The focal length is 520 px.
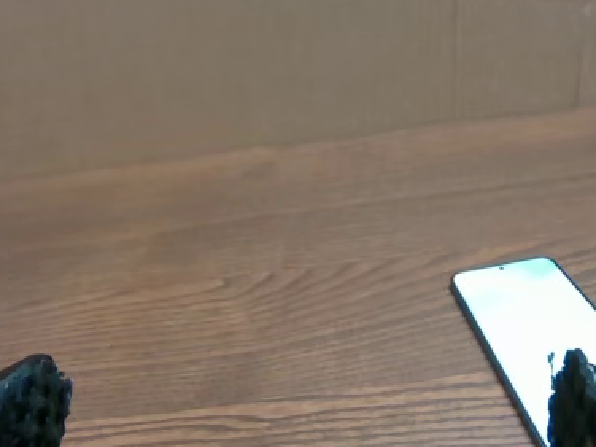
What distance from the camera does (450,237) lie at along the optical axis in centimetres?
41.3

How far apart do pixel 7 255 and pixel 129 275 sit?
146 mm

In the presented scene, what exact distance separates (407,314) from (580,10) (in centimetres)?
42.7

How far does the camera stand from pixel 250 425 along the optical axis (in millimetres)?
294

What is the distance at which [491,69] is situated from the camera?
1.895 ft

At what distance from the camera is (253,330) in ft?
1.18

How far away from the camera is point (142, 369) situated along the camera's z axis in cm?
34.3

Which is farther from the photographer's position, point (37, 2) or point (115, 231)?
point (37, 2)

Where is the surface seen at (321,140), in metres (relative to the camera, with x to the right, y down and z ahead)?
(0.029, -0.098, 0.610)

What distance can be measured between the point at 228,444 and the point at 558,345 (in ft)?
0.64

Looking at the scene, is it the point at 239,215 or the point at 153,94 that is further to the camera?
the point at 153,94

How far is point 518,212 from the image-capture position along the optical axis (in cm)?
43.0

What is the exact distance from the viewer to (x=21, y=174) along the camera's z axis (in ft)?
2.12

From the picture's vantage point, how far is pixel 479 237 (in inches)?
16.05

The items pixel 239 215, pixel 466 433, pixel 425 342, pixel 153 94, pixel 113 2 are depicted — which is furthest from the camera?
pixel 153 94

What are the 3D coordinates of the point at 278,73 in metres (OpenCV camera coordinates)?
(-0.021, -0.170, 0.581)

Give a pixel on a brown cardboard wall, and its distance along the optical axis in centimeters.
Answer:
(283, 26), 55.5 centimeters

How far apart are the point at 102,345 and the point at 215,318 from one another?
8.0cm
